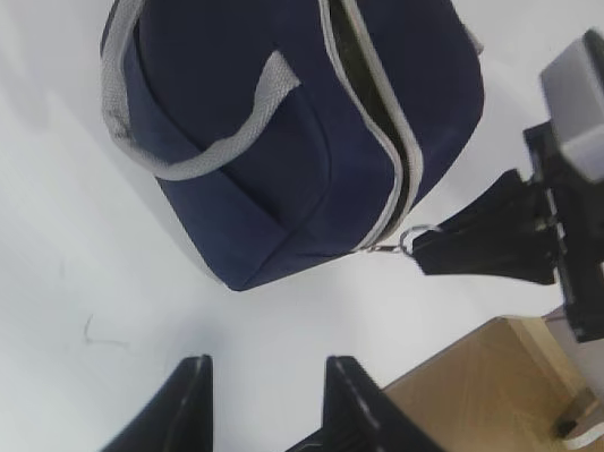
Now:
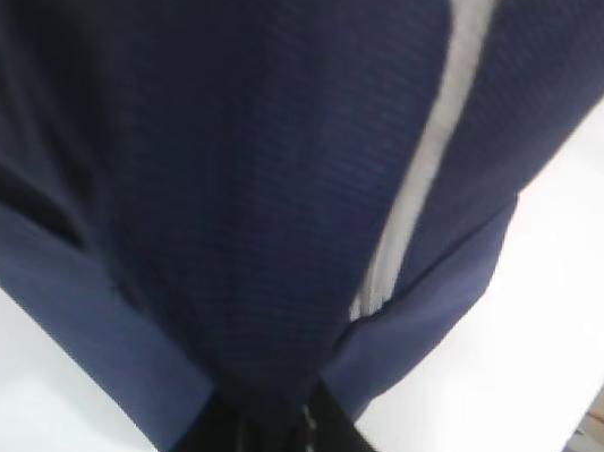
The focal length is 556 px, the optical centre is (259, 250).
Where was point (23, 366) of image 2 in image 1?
[101, 232]
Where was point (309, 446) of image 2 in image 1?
on the gripper
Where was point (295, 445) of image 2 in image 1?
on the gripper
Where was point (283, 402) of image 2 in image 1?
on the gripper
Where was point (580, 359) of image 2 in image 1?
[392, 357]
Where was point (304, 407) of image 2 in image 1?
on the gripper
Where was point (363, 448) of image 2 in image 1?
on the gripper
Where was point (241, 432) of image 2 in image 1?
on the gripper
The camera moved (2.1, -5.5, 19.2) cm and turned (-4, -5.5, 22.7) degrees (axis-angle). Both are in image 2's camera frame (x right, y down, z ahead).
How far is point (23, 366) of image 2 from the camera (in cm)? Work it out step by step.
In image 1: (101, 232)
Lens distortion: small
With the camera's turn undone = (101, 232) rotated by (4, 5.5, -22.7) degrees = (154, 246)
Shift in x = 154 − 23 = 131 px
Pixels from centre = 154 − 259 = -105 px
Depth = (focal length × move right − pixels from centre × move ahead) / shift = (556 × 2.1 − (-105) × 19.2) / 131 = (1167.6 − (-2016)) / 131 = 3183.6 / 131 = 24.3 cm
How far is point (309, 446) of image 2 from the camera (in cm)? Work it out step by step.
In image 1: it moves with the camera, so can't triangulate
Depth ≈ 8.2 cm
